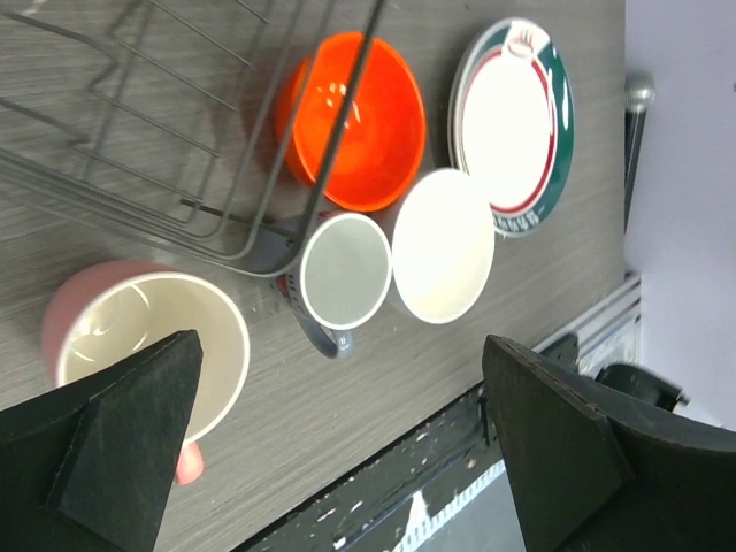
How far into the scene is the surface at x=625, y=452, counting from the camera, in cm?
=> Around 7 centimeters
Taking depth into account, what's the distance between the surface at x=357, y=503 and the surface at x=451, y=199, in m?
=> Around 0.28 meters
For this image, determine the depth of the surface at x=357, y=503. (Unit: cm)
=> Around 45 centimeters
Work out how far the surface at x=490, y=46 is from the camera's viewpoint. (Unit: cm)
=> Around 46 centimeters
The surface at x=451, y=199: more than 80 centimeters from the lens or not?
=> No
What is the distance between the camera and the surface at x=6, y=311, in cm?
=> Around 25 centimeters
